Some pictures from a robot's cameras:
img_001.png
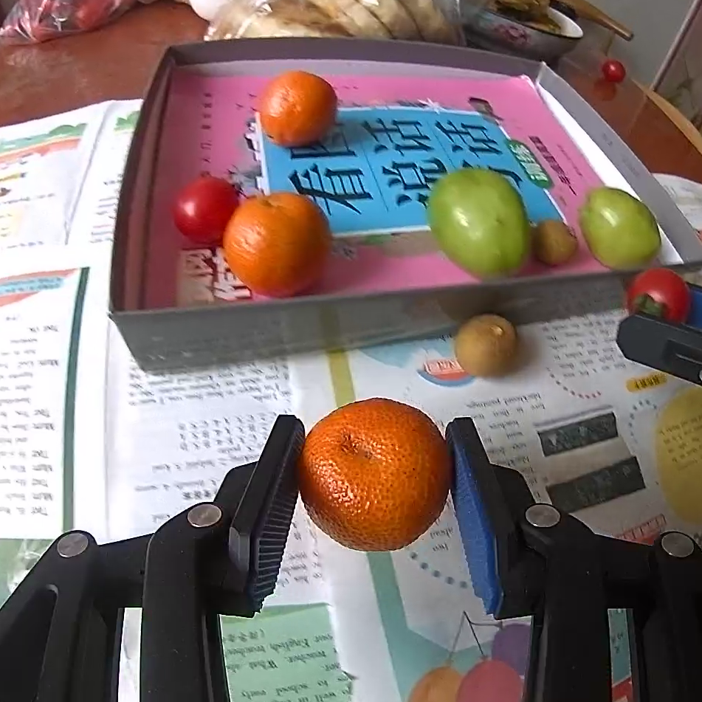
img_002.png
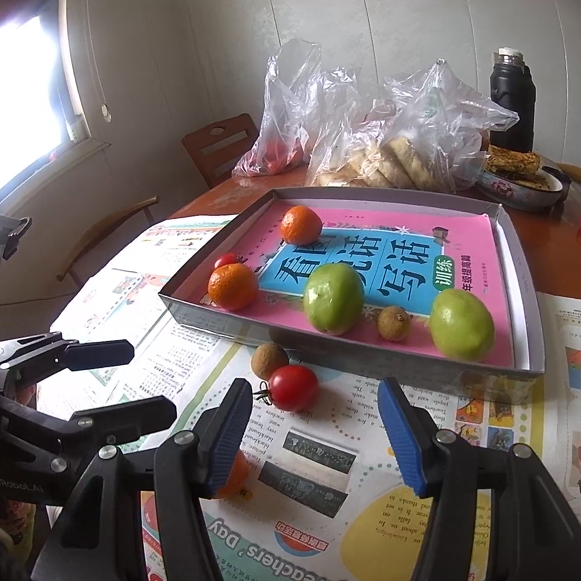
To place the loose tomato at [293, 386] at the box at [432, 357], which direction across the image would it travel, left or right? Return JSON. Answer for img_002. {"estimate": "right"}
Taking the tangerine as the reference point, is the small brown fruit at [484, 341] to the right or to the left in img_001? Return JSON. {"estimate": "right"}
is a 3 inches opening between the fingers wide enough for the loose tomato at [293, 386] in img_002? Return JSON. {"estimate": true}
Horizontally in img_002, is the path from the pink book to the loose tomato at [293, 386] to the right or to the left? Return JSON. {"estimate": "left"}
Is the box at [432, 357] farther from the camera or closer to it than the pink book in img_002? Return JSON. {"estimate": "closer"}
